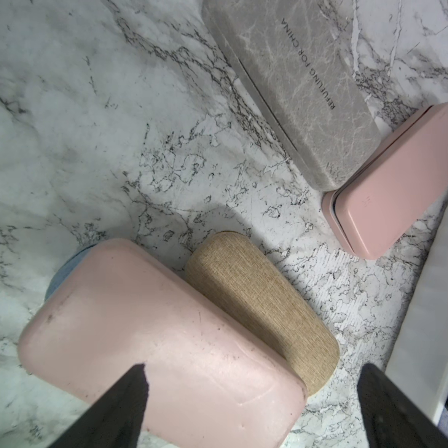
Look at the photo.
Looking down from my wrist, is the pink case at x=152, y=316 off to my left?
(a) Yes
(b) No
a
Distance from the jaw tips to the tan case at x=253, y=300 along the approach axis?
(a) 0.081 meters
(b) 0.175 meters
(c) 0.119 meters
a
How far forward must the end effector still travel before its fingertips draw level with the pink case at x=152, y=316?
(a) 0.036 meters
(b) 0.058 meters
a
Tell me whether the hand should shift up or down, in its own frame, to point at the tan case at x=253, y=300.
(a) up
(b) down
b
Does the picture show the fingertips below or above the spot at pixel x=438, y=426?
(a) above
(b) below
a
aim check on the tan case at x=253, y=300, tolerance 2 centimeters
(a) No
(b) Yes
a
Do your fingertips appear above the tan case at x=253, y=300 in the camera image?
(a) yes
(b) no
b
